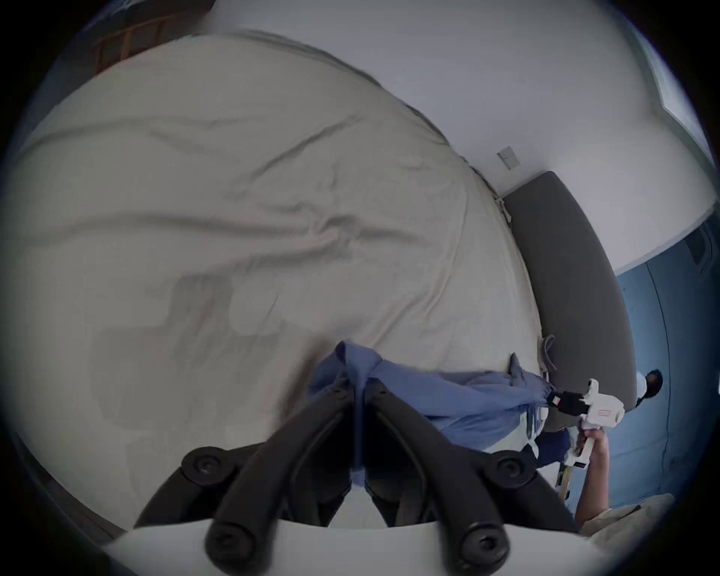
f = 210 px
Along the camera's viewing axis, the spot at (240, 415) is 0.13 m out.
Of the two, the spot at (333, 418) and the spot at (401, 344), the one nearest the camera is the spot at (333, 418).
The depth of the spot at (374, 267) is 0.26 m.
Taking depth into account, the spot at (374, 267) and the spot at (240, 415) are 0.21 m apart.
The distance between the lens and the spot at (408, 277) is 0.30 m.
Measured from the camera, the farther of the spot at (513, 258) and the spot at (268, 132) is the spot at (513, 258).
